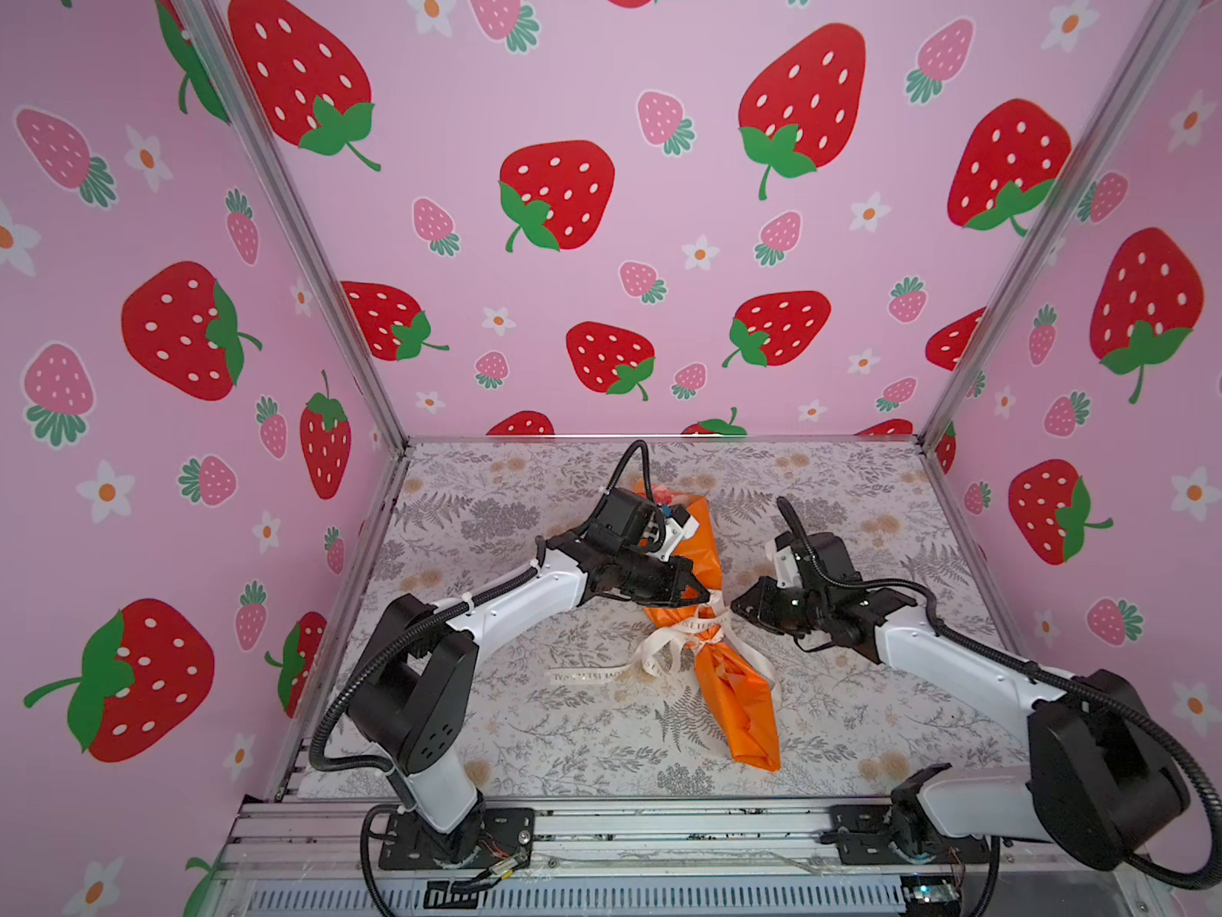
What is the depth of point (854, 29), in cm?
73.0
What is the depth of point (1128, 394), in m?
0.765
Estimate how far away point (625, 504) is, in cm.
71.2
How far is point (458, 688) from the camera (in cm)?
47.5
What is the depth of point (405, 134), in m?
0.815
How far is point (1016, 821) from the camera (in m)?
0.521
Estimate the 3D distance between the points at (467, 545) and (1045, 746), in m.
0.904
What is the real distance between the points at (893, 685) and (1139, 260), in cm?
69.3
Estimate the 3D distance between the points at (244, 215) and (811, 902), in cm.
121.1
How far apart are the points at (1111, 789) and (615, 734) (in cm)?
59.2
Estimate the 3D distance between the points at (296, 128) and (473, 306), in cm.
35.0
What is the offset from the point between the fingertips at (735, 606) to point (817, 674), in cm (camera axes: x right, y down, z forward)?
13.9, 11.6, 2.8
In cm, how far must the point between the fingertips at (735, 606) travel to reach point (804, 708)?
19.0
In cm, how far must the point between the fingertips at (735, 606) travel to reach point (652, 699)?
19.5
